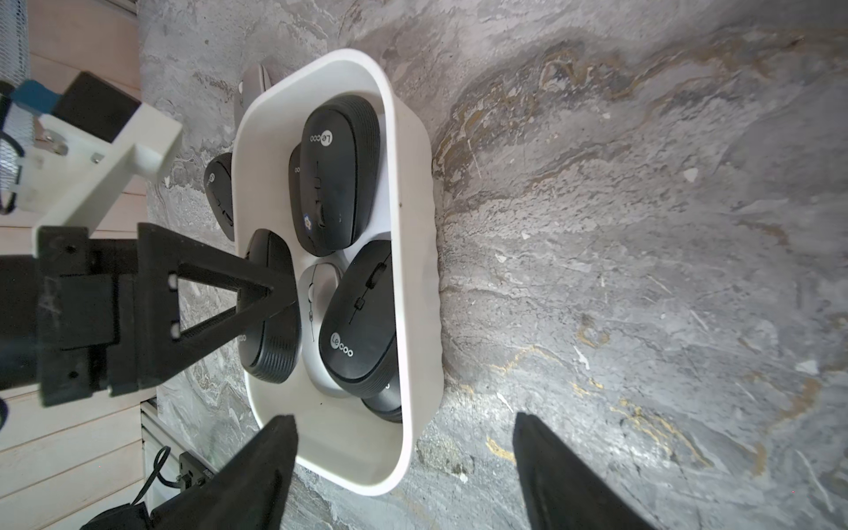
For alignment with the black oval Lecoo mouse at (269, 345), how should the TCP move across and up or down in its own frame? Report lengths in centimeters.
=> left 8.3 centimeters / down 3.3 centimeters
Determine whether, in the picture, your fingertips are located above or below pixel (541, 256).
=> below
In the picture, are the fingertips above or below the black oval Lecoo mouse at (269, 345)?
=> below
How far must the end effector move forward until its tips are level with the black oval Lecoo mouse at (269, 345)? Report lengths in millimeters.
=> ~74 millimeters
